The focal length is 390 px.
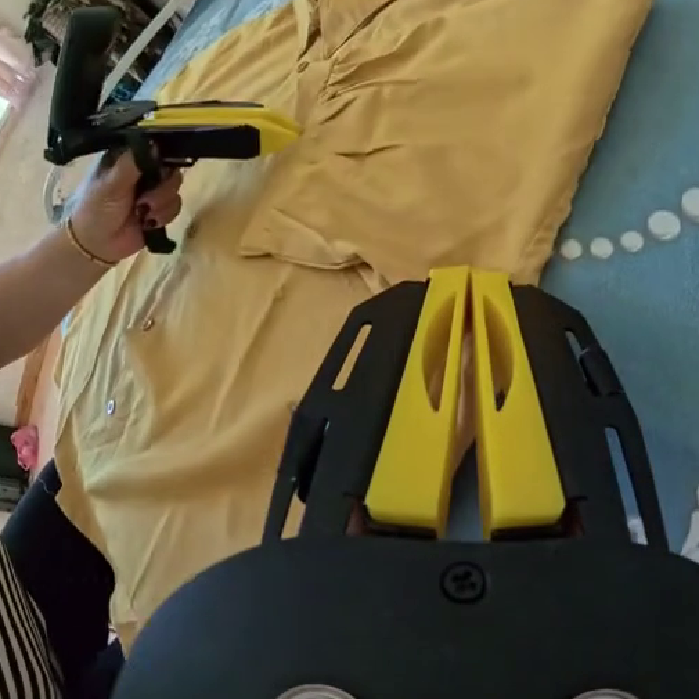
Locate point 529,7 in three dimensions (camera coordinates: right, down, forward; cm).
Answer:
(11.8, -25.5, 19.4)

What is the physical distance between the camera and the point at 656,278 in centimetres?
14.6

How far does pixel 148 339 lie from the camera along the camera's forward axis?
42.2 centimetres

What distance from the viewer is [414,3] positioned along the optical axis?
0.28m

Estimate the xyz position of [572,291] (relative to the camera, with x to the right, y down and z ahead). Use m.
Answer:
(0.112, -0.027, 0.173)

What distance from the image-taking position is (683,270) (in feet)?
0.45

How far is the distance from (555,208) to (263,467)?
0.796 ft

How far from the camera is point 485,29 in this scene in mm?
224

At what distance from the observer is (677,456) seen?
12.8 centimetres

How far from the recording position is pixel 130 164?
0.893 ft

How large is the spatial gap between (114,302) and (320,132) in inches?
16.36

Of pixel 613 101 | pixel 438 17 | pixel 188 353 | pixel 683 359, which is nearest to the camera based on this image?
pixel 683 359

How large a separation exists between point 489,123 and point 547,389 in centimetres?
21.3

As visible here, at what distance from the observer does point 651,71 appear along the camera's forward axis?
155mm

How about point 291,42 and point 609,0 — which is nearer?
point 609,0

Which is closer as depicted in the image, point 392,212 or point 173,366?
point 392,212

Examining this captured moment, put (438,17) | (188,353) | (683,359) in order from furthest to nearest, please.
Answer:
(188,353) → (438,17) → (683,359)

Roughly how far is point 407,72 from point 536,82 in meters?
0.12

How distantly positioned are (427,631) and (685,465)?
0.514 ft

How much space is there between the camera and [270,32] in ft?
1.54

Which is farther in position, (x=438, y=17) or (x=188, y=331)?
(x=188, y=331)

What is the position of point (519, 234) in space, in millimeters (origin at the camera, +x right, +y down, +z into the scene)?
(86, -58, 179)

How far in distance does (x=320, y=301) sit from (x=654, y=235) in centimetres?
20.4
